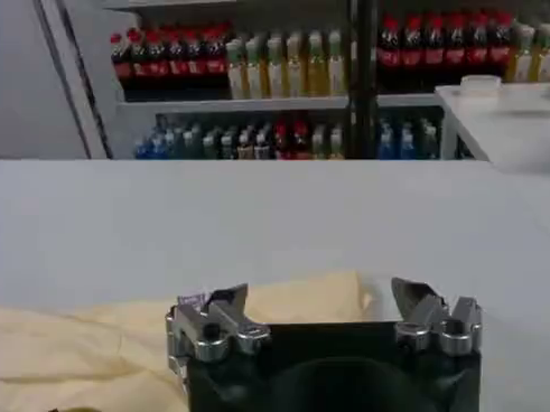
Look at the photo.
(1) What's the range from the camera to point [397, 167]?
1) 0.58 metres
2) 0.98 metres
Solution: 1)
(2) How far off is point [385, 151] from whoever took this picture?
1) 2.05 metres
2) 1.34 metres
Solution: 2)
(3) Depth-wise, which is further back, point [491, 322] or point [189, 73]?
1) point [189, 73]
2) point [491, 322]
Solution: 1)
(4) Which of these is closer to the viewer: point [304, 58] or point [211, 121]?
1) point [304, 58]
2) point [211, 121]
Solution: 1)
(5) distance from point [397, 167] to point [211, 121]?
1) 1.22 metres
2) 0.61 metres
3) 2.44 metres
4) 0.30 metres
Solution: 1)
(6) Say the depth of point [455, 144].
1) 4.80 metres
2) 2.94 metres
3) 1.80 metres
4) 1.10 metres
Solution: 4)
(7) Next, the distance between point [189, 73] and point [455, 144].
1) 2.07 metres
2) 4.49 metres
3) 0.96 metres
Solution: 3)
